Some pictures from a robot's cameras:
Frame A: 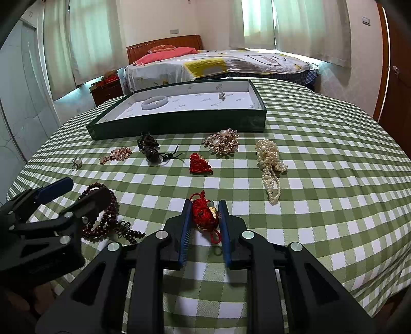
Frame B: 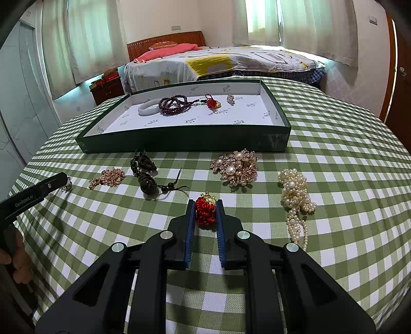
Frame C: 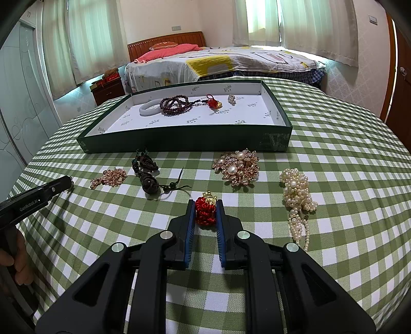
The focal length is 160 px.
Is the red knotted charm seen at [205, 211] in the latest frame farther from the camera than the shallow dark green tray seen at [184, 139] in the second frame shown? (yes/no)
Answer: No.
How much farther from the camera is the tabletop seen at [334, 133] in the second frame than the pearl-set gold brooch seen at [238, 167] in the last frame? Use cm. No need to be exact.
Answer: 4
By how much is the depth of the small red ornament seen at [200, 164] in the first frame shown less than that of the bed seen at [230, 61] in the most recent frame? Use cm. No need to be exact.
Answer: 43
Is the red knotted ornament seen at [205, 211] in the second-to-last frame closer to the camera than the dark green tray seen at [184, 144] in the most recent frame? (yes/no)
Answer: Yes.
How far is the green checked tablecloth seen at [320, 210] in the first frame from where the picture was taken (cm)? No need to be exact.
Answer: 11
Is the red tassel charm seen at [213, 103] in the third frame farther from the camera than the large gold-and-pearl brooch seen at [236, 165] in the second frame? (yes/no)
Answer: Yes.
